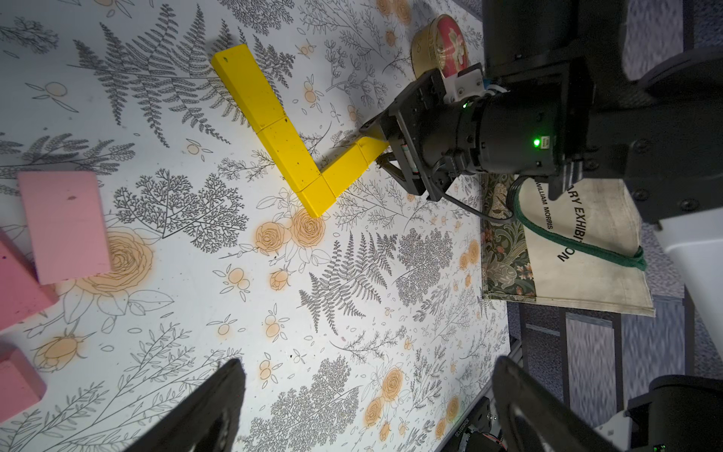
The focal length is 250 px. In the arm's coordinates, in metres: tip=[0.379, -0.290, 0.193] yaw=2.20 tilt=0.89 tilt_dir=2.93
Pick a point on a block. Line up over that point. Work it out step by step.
Block: pixel (66, 261)
Where the gripper would land: (234, 299)
Offset right in the image ≈ -0.094 m
Offset up in the image ≈ 0.035 m
Image right, in the arm's axes = (cos(yaw), sin(yaw)) = (cos(2.20), sin(2.20)) = (-0.589, 0.808)
Image up, in the arm's axes = (-sin(yaw), cos(yaw)) = (-0.808, -0.589)
Move = offset right * image right + offset up * image up = -0.094 * (-0.589, 0.808) + 0.035 * (-0.808, -0.589) = (0.027, -0.097) m
Target = tip + move = (0.379, -0.290) + (0.027, -0.097) = (0.406, -0.387) m
Length of the move = sqrt(0.027^2 + (-0.097)^2) = 0.101 m
Lined up already (within 0.02 m)? 0.101 >= 0.02, so no
